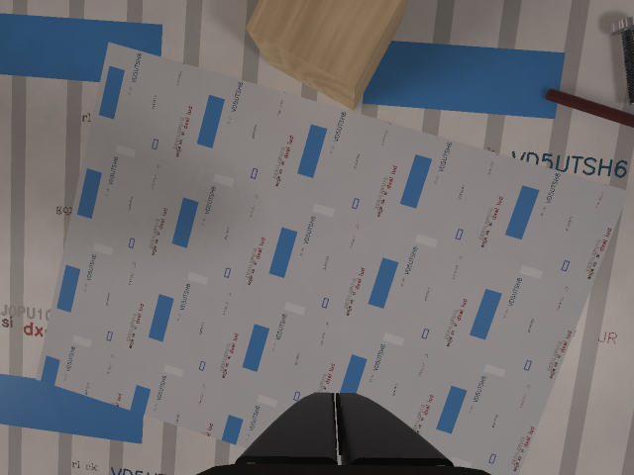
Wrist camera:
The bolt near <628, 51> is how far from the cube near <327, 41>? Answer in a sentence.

The real-world distance between the cube near <327, 41> and the bolt near <628, 51> is approximately 15.4 cm.

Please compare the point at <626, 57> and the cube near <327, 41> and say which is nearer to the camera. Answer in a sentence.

When the point at <626, 57> and the cube near <327, 41> are compared by distance to the camera, the closer is the cube near <327, 41>.

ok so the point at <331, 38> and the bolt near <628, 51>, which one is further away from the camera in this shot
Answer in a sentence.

Comparing how far the point at <331, 38> and the bolt near <628, 51> are from the camera, the farther is the bolt near <628, 51>.

